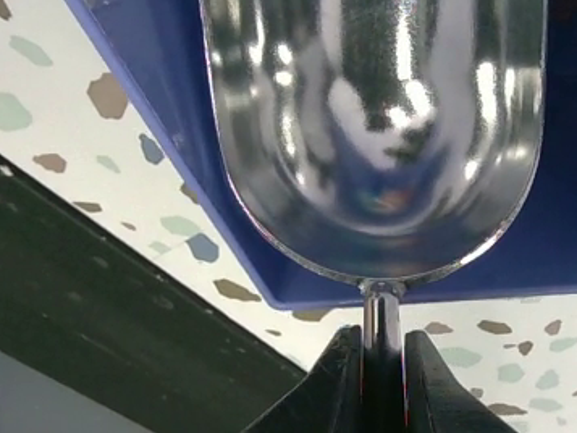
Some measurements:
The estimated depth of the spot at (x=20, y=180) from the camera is 23.5 cm.
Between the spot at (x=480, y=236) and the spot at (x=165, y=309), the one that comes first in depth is the spot at (x=480, y=236).
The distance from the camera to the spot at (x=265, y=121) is 11.7 cm.
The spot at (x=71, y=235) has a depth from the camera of 25.1 cm.
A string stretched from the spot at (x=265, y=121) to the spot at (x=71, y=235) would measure 15.5 cm.
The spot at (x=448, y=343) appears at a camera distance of 25.6 cm.
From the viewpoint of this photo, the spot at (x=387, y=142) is 11.4 cm away.
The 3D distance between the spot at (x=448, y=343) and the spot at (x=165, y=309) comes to 11.9 cm.
